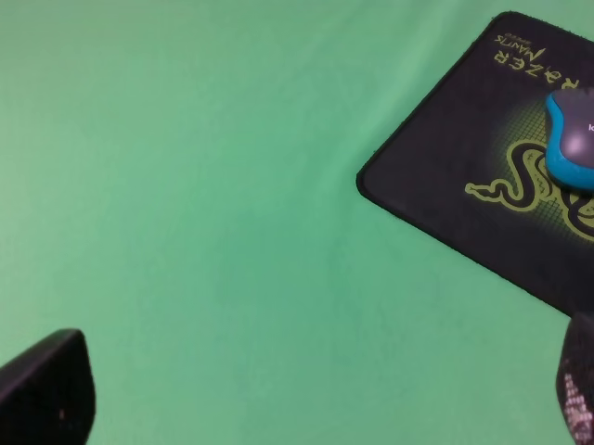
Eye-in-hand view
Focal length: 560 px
Question: Could you estimate how far point x=475, y=260 is from the camera? Round it.
Answer: 0.39 m

Question: Which one is less deep in the scene, point x=273, y=64 or point x=551, y=298?
Answer: point x=551, y=298

Question: What's the distance from my viewpoint to point x=371, y=401? Round it.
Answer: 0.34 m

Question: Distance of point x=109, y=162 from the lens? Round it.
Answer: 0.45 m

Question: depth from camera for point x=535, y=245
Round it.
Answer: 0.40 m

Question: From the camera, how far is point x=539, y=233? Round it.
Answer: 0.40 m

